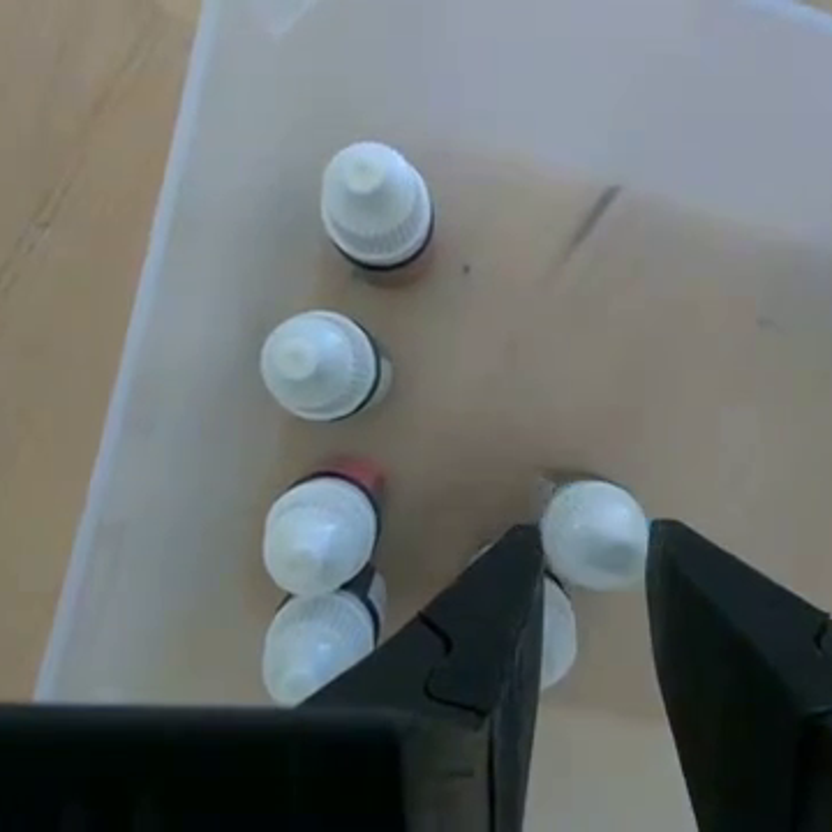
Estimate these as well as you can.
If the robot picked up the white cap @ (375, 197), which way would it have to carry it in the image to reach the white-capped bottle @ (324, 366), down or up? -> Down
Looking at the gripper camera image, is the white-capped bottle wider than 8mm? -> Yes
